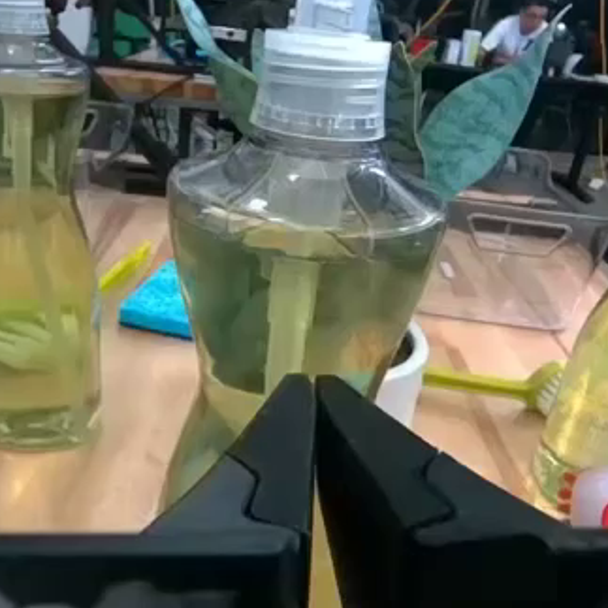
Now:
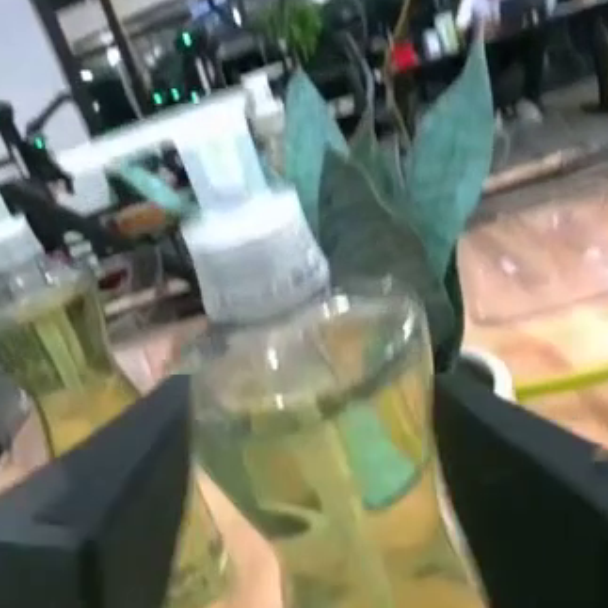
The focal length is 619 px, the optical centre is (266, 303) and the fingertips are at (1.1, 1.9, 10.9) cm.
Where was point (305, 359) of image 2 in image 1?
[323, 199]
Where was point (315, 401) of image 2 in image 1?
[312, 240]
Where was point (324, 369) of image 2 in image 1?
[335, 217]
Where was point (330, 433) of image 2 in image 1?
[308, 280]
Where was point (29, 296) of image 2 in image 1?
[13, 70]
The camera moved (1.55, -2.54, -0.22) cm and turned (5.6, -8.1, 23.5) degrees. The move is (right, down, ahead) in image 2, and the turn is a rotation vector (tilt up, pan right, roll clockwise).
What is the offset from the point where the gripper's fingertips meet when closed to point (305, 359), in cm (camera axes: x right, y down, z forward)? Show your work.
Match in image 1: (323, 199)
Lens distortion: small
Corrected for the turn = (323, 199) rotated by (-5.6, 8.1, -23.5) degrees = (375, 226)
Disparity in y = 226 - 359 = -133 px
Pixels from centre = 226 - 303 = -77 px
Depth = (focal length * move down - pixels from centre * move ahead) / disparity = (619 * (-2.54) - (-77) * (-0.22)) / (-133) = (-1572.26 - 16.94) / (-133) = -1589.2 / (-133) = 11.9 cm
Right of the camera = (x - centre x) * depth / focal length = (305 - 266) * 11.9 / 619 = 0.7 cm
Down from the camera = (y - centre y) * depth / focal length = (359 - 303) * 11.9 / 619 = 1.1 cm
Offset = (right, down, depth) - fingertips = (0.7, 1.1, 11.9) - (1.1, 1.9, 10.9) = (-0.4, -0.8, 1.0) cm
Would the fingertips close on that exact spot? maybe
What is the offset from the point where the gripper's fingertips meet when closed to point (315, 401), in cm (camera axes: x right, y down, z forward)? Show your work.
Match in image 1: (312, 240)
Lens distortion: small
Corrected for the turn = (312, 240) rotated by (-5.6, 8.1, -23.5) degrees = (381, 267)
Disparity in y = 267 - 401 = -134 px
Pixels from centre = 267 - 303 = -36 px
Depth = (focal length * move down - pixels from centre * move ahead) / disparity = (619 * (-2.54) - (-36) * (-0.22)) / (-134) = (-1572.26 - 7.92) / (-134) = -1580.18 / (-134) = 11.8 cm
Right of the camera = (x - centre x) * depth / focal length = (315 - 266) * 11.8 / 619 = 0.9 cm
Down from the camera = (y - centre y) * depth / focal length = (401 - 303) * 11.8 / 619 = 1.9 cm
Offset = (right, down, depth) - fingertips = (0.9, 1.9, 11.8) - (1.1, 1.9, 10.9) = (-0.2, 0.0, 0.9) cm
Would the fingertips close on that exact spot? maybe
